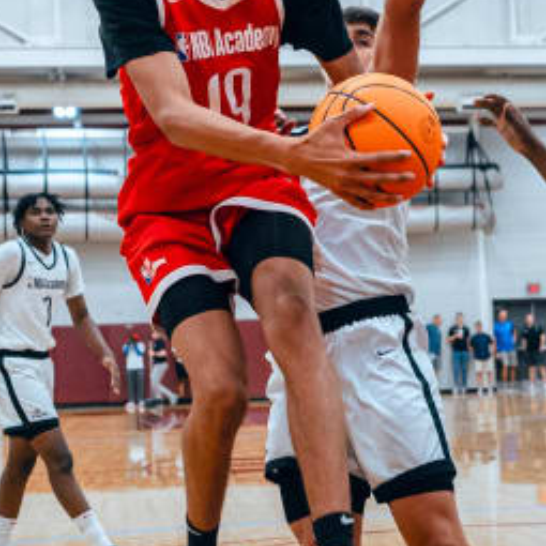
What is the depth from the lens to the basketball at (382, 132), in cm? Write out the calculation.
Edges: (329, 88), (431, 186)
Actual size across the line of sight ≈ 32.5 cm
Size in pixels = √((431 - 329)² + (186 - 88)²) = 141 px
Focal length ≈ 1190 px
Distance from the camera = focal length · actual size / size in pixels = 1190 · 32.5 / 141 = 274.3 cm
